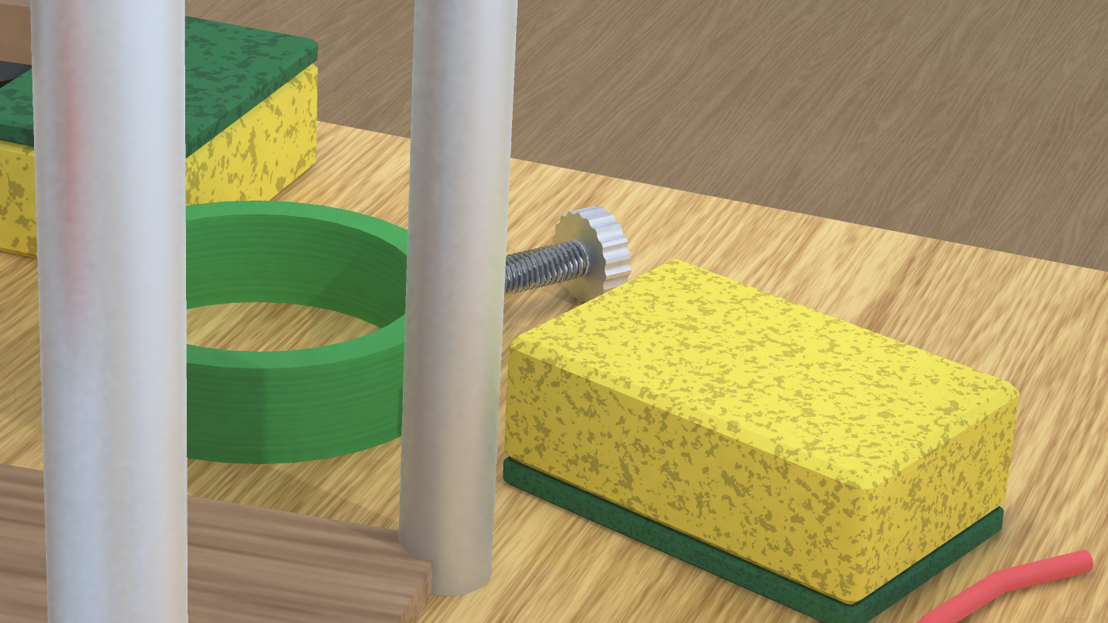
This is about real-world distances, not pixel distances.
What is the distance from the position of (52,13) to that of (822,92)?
304.0cm

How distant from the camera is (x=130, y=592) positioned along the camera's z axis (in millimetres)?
414

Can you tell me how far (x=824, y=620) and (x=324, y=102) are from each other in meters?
2.704

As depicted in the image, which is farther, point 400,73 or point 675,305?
point 400,73

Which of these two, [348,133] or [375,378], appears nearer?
[375,378]

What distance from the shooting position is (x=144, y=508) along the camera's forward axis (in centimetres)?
40.9

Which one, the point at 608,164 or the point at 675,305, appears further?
the point at 608,164

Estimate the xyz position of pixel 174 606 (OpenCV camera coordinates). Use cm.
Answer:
(-5.4, 4.2, 42.0)

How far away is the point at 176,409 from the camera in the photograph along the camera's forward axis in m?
0.407

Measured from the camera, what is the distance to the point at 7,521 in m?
0.622

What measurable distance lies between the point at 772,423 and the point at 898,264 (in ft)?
0.570

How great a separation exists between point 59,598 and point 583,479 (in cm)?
24.2

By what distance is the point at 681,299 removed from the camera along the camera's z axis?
0.671 metres

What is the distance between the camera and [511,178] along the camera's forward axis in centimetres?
82.2

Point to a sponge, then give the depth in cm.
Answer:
(760, 439), 61.3 cm

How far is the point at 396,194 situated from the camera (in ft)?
2.650

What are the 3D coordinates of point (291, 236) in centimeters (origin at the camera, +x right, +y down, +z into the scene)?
(-6.5, -1.8, 73.4)

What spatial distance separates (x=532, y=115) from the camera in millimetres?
3282
